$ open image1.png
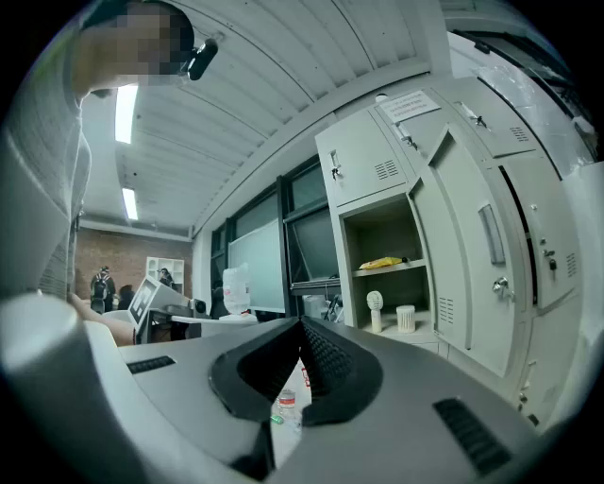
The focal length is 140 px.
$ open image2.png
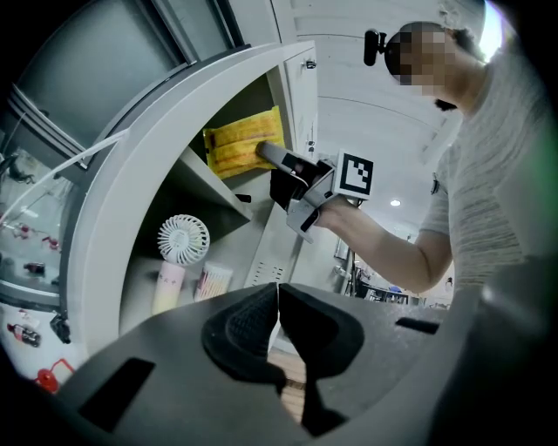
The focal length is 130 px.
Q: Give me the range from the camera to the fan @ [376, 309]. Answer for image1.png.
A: Around 0.40 m
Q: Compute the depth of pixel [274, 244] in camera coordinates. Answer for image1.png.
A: Around 1.94 m
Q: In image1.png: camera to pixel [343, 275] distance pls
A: Around 0.47 m
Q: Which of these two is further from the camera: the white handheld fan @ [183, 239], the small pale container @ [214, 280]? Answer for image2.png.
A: The small pale container
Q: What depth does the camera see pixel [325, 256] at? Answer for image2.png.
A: Around 0.34 m
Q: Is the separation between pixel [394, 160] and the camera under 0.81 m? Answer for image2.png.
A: Nope
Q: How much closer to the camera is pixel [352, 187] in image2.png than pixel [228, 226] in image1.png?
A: 2.74 m
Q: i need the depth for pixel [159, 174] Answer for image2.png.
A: Around 0.07 m
